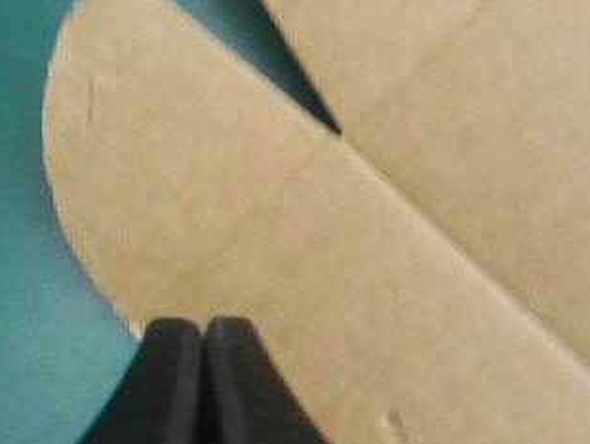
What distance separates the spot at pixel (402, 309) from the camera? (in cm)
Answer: The distance between the lens and the spot at pixel (402, 309) is 26 centimetres.
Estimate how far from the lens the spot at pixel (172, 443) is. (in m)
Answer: The spot at pixel (172, 443) has a depth from the camera of 0.09 metres.
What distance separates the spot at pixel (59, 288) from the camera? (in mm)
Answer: The range from the camera to the spot at pixel (59, 288) is 325 millimetres.
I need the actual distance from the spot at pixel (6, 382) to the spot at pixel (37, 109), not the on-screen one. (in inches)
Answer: The Euclidean distance from the spot at pixel (6, 382) to the spot at pixel (37, 109) measures 4 inches.
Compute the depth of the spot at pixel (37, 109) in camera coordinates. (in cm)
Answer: From where the picture was taken, the spot at pixel (37, 109) is about 33 centimetres away.
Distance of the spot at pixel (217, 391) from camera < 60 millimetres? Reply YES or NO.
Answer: NO.
